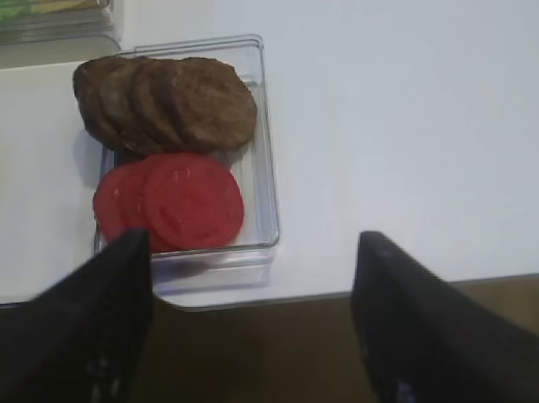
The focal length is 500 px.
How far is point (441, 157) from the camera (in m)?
0.425
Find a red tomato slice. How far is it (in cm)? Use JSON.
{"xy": [195, 206], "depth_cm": 38.6}
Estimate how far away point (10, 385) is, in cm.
6.5
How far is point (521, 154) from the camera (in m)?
0.421
